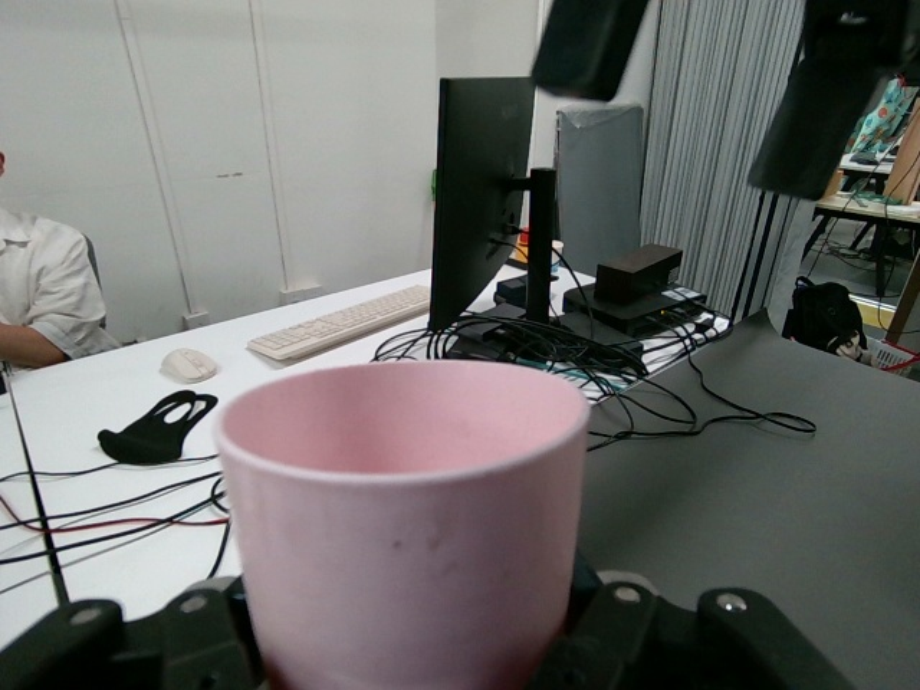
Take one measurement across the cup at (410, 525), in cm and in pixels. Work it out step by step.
Actual size ~ 6.1 cm
Endpoints: (233, 525), (578, 525)
Size in the image = 578 - 233 = 345 px
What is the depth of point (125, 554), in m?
0.600
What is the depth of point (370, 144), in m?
2.365
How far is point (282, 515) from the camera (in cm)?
8.3
